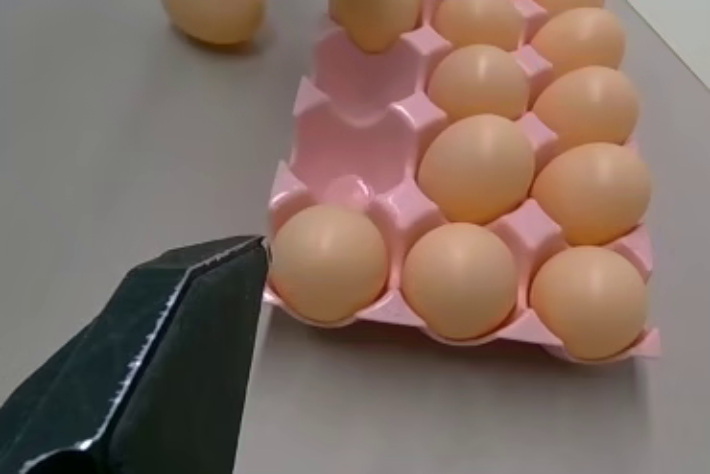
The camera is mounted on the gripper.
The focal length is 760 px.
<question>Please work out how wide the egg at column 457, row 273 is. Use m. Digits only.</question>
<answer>0.036</answer>
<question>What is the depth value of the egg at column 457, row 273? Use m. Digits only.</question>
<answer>0.231</answer>
